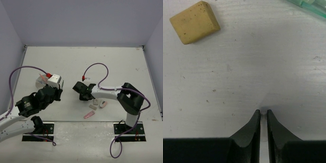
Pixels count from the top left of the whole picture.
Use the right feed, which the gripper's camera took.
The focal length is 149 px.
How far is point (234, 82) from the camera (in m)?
0.14
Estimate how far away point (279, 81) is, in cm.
13.8
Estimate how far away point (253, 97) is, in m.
0.15
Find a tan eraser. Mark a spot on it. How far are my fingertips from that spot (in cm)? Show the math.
Where the fingertips would meet: at (264, 110), depth ≈ 14.9 cm
Tan eraser: at (195, 22), depth ≈ 11.5 cm
Ahead = object depth - fingertip depth = 11.5 - 14.9 = -3.4 cm
Right of the fingertips ≈ -5.4 cm
Down from the fingertips ≈ -7.3 cm
Straight-line distance = √(ahead² + right² + down²) = √((-3.4)² + (-5.4)² + (-7.3)²) = 9.7 cm
